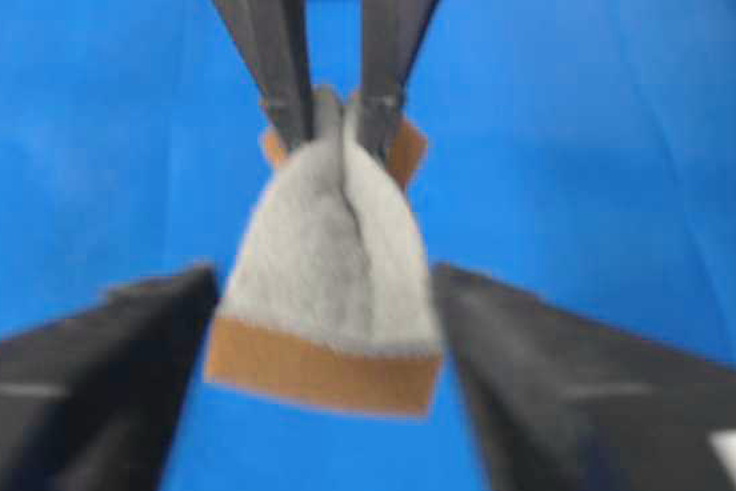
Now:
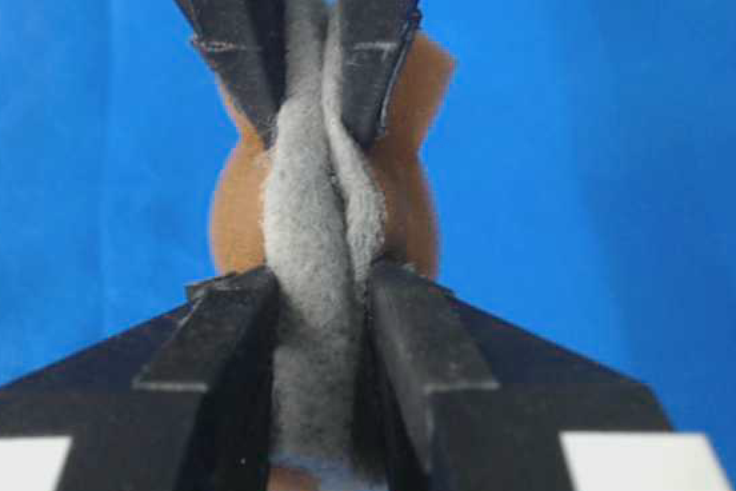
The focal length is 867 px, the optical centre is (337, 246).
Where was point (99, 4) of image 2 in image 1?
[163, 166]
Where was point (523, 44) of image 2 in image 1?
[502, 196]
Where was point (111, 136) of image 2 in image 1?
[168, 262]
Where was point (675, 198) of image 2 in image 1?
[632, 311]
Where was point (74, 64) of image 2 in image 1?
[140, 209]
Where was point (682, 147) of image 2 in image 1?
[635, 272]
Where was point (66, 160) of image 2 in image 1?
[130, 279]
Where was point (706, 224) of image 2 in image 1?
[658, 331]
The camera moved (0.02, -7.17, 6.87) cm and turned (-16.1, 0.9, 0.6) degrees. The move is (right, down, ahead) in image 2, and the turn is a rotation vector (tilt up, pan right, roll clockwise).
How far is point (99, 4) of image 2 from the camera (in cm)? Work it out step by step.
In image 1: (163, 166)
Lens distortion: small
Corrected for the turn = (163, 166) rotated by (16.1, -0.9, -0.6) degrees = (134, -92)
Parallax in y = -92 - 4 = -96 px
Pixels from centre = -92 - 246 = -338 px
Depth = (focal length * move down - pixels from centre * move ahead) / parallax = (867 * (-7.17) - (-338) * 6.87) / (-96) = (-6216.39 - (-2322.06)) / (-96) = -3894.33 / (-96) = 40.6 cm
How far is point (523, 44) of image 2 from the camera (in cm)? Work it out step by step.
In image 1: (502, 196)
Lens distortion: small
Corrected for the turn = (502, 196) rotated by (16.1, -0.9, -0.6) degrees = (495, -61)
Parallax in y = -61 - 44 = -105 px
Pixels from centre = -61 - 246 = -307 px
Depth = (focal length * move down - pixels from centre * move ahead) / parallax = (867 * (-7.17) - (-307) * 6.87) / (-105) = (-6216.39 - (-2109.09)) / (-105) = -4107.3 / (-105) = 39.1 cm
